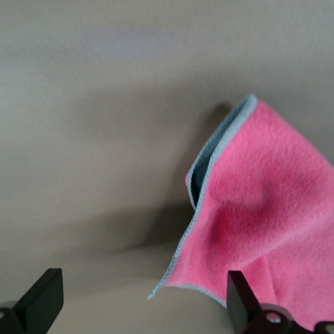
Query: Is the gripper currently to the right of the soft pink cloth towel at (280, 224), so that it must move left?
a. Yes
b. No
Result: b.
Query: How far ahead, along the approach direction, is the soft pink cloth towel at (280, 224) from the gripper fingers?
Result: 2.0 centimetres
